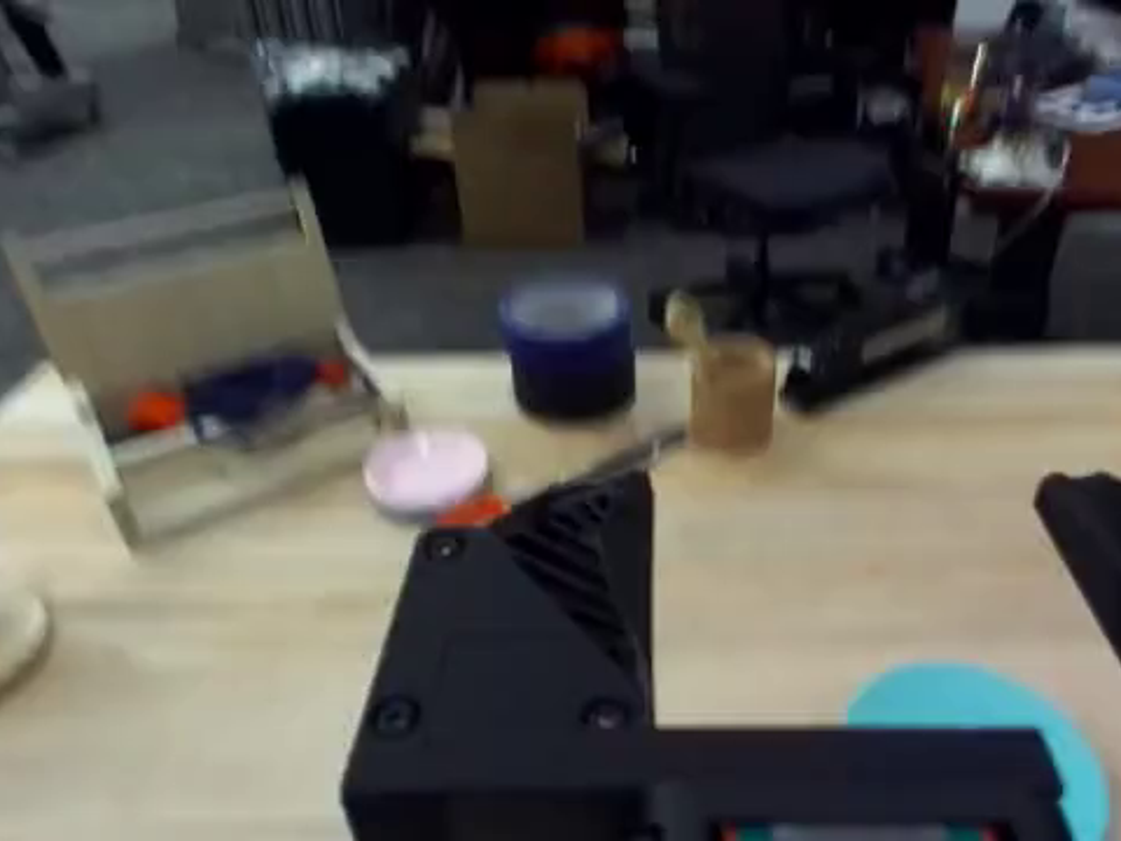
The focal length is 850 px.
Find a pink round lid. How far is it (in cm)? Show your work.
Position in the image: (430, 463)
Edges: (365, 471), (486, 471)
Apparent size = 486 - 365 = 121 px
Real size ≈ 7.9 cm
Depth = focal length * real size / apparent size = 850 * 7.9 / 121 = 55.5 cm
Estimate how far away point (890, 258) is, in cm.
276.3
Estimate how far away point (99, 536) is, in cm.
53.1
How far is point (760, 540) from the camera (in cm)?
52.0
